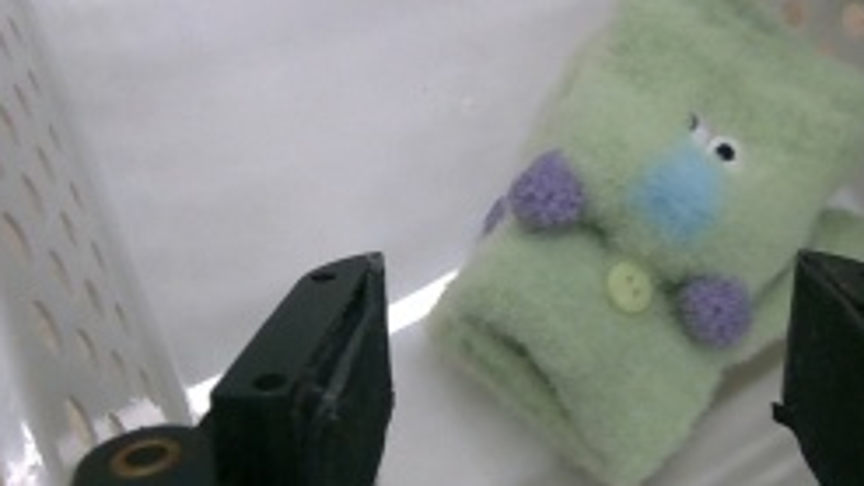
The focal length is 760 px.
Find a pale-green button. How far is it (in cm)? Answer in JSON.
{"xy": [631, 291], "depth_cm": 16.4}
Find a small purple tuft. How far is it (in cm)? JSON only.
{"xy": [715, 305], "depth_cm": 16.3}
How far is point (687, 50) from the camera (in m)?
0.180
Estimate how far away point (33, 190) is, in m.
0.139
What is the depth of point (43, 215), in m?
0.138
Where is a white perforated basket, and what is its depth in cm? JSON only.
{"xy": [225, 36], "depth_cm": 20.9}
